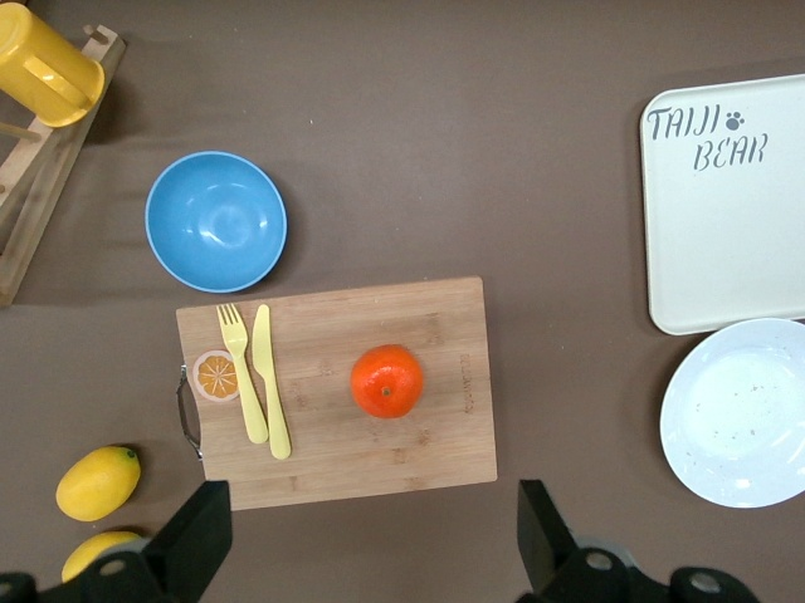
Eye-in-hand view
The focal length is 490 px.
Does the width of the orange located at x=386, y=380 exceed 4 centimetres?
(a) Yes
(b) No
a
